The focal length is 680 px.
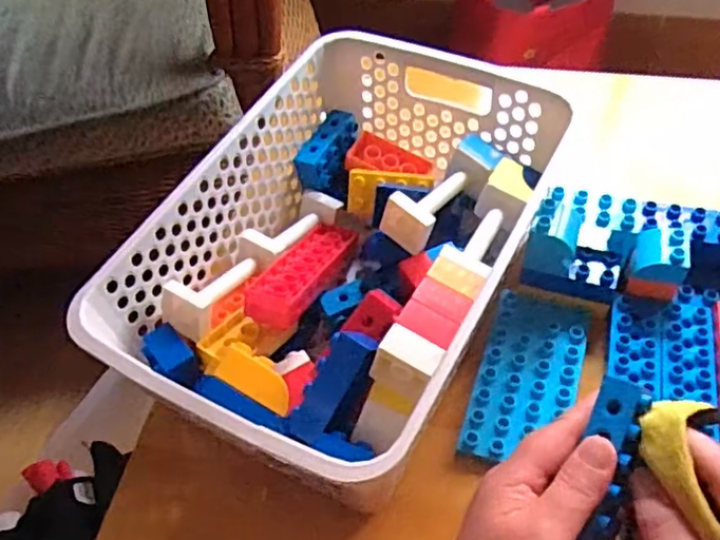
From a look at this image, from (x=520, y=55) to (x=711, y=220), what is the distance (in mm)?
745

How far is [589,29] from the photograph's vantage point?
1101 millimetres

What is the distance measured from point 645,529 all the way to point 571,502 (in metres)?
0.037

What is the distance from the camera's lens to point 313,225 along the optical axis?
1.676 ft

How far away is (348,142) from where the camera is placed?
1.760ft

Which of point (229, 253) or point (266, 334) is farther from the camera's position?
point (229, 253)

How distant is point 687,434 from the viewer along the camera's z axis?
0.325 meters

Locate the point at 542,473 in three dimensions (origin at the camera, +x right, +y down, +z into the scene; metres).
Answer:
(0.091, 0.102, 0.341)

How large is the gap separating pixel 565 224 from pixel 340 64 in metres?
0.213

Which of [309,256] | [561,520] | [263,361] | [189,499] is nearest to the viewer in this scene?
[561,520]

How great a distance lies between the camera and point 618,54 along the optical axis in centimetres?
132.4

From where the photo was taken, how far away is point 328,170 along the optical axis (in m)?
0.534

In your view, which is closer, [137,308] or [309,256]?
[137,308]

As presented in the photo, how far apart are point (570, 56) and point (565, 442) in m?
0.931

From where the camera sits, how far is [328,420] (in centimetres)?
37.4

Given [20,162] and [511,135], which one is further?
[20,162]

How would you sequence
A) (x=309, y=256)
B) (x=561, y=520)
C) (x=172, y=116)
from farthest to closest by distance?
(x=172, y=116) > (x=309, y=256) > (x=561, y=520)

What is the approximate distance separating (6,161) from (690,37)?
1177 millimetres

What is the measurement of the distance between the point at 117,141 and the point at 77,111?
0.055 meters

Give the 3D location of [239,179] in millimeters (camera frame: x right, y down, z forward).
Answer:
(-84, -63, 474)

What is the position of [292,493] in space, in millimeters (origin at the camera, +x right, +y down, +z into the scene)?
(-41, 137, 418)

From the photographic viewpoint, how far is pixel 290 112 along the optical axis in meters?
0.505

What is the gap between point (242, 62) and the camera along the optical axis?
0.812 meters
